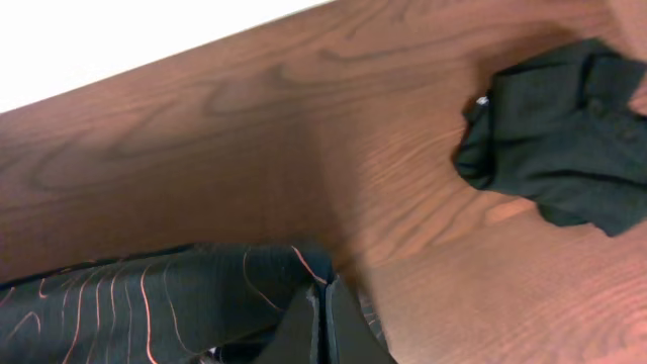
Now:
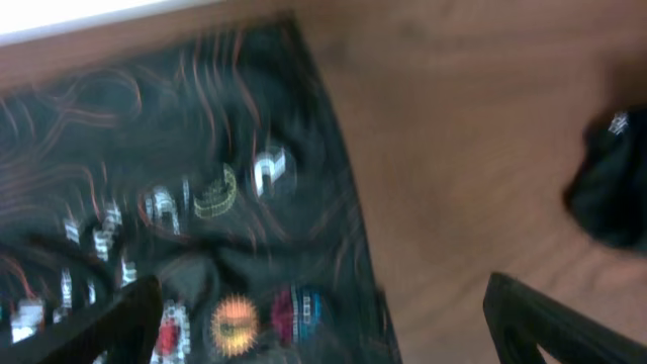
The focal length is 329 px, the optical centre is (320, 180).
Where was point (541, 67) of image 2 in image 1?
[426, 67]
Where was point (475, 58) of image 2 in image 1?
[375, 66]
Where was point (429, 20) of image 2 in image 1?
[339, 45]
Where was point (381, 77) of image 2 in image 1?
[307, 88]
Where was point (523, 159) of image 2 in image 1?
[418, 134]
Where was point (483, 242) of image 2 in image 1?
[393, 197]
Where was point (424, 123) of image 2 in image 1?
[341, 117]
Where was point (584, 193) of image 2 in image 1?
[465, 153]
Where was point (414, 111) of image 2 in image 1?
[333, 109]
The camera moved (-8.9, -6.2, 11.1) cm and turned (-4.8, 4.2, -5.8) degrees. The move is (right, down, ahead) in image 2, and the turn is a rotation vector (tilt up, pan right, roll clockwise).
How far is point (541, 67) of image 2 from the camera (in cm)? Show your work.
In image 1: (426, 67)
Lens distortion: small
Corrected for the turn = (426, 67) rotated by (4.8, -4.2, 5.8) degrees = (415, 49)
Shift in x = 415 - 541 = -126 px
Pixels from centre = 415 - 320 = 95 px
Depth = (focal length × move right - pixels from centre × move ahead) / shift = (329 × (-8.9) - 95 × 11.1) / (-126) = (-2928.1 - 1054.5) / (-126) = -3982.6 / (-126) = 31.6 cm
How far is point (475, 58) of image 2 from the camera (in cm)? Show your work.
In image 1: (375, 66)
Lens distortion: small
Corrected for the turn = (375, 66) rotated by (4.8, -4.2, 5.8) degrees = (365, 41)
Shift in x = 365 - 475 = -110 px
Pixels from centre = 365 - 320 = 45 px
Depth = (focal length × move right - pixels from centre × move ahead) / shift = (329 × (-8.9) - 45 × 11.1) / (-110) = (-2928.1 - 499.5) / (-110) = -3427.6 / (-110) = 31.2 cm
